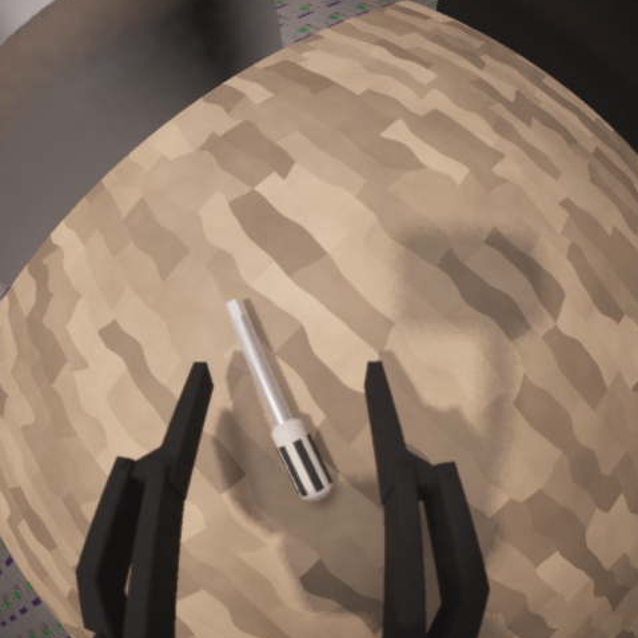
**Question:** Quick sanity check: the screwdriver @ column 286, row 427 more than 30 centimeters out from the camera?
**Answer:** no

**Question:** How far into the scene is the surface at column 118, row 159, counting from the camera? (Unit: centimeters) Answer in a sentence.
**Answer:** The surface at column 118, row 159 appears at a camera distance of 45.0 centimeters.

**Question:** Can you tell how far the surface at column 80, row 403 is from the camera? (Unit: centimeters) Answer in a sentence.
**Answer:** The range from the camera to the surface at column 80, row 403 is 16.6 centimeters.

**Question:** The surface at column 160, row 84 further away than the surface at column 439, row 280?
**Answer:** yes

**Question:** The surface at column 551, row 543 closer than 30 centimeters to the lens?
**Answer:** yes

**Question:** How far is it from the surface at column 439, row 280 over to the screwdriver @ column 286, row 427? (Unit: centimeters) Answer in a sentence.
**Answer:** The straight-line distance between the surface at column 439, row 280 and the screwdriver @ column 286, row 427 is 11.2 centimeters.

